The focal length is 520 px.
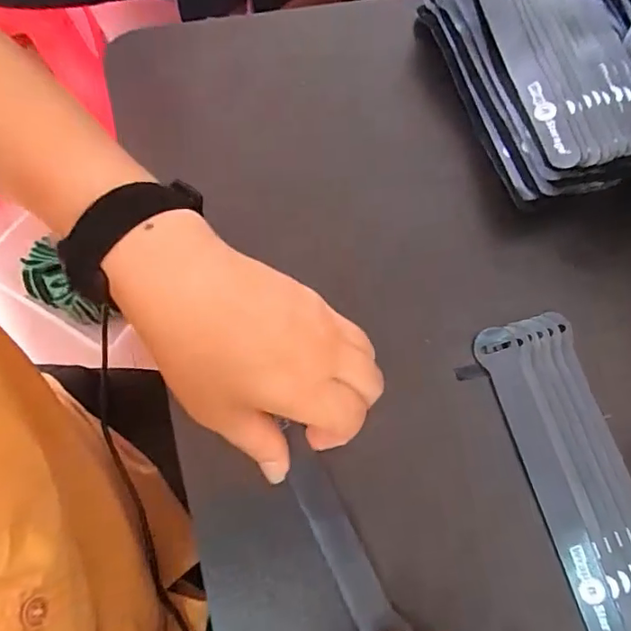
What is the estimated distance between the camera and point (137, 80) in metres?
0.40

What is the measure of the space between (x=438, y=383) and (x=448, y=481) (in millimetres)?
60

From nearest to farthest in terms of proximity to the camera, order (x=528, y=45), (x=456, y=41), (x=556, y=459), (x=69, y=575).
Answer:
(x=69, y=575) → (x=556, y=459) → (x=528, y=45) → (x=456, y=41)

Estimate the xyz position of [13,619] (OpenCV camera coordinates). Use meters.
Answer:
(-0.122, 0.124, 0.227)

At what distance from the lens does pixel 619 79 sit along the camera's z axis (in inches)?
13.09

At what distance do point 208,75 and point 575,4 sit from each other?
0.27 meters

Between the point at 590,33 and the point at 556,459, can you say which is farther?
the point at 590,33

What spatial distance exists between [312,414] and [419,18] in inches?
13.49

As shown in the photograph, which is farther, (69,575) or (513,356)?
(513,356)

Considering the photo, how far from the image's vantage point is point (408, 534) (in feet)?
1.01

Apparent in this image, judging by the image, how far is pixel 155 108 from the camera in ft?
1.31

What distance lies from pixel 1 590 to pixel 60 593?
0.03 m

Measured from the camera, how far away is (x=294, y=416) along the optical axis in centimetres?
25.7

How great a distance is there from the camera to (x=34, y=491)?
24.7 cm

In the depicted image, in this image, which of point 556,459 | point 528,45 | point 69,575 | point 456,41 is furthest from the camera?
point 456,41

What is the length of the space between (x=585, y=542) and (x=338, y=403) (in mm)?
171

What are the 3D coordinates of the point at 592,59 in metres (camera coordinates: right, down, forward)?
(0.188, -0.173, 0.333)

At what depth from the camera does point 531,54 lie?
1.112ft

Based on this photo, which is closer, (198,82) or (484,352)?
(484,352)

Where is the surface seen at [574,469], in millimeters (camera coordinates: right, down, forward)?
(158, 94, 305)

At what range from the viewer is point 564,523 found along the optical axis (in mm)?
294

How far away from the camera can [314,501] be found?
12.23 inches

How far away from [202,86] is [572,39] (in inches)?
10.55
